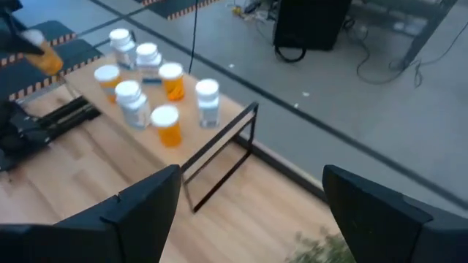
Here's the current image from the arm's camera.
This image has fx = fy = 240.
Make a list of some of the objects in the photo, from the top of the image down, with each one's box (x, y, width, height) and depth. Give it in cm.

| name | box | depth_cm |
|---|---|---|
| white pill bottle | [109, 28, 27, 42] | 51.2 |
| white pill bottle | [136, 42, 27, 43] | 48.5 |
| white pill bottle | [195, 79, 24, 50] | 40.8 |
| white pill bottle | [115, 80, 36, 49] | 41.0 |

